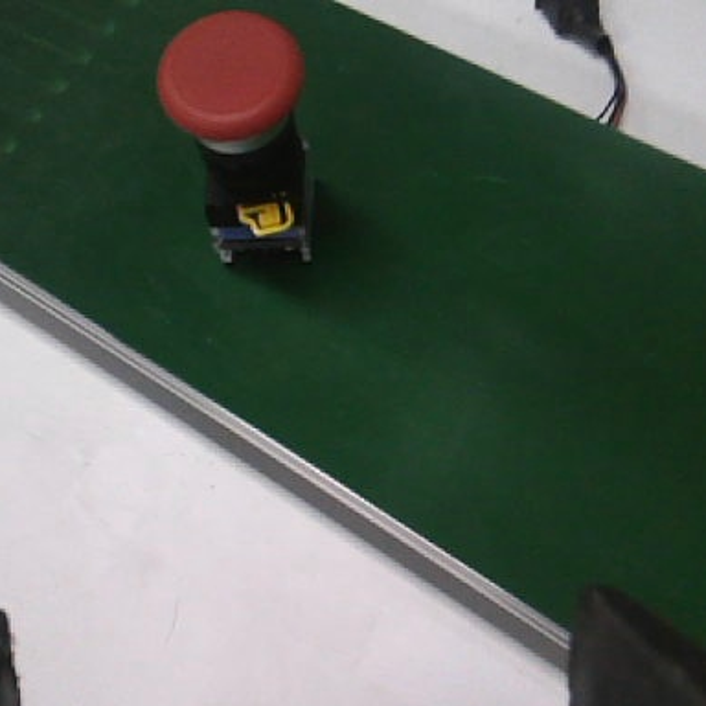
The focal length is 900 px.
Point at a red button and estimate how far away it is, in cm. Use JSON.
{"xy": [230, 68], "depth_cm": 21.5}
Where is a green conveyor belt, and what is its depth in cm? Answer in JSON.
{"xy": [591, 363], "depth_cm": 26.8}
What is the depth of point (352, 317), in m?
0.28
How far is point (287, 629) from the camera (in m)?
0.32
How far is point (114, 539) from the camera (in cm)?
33.9
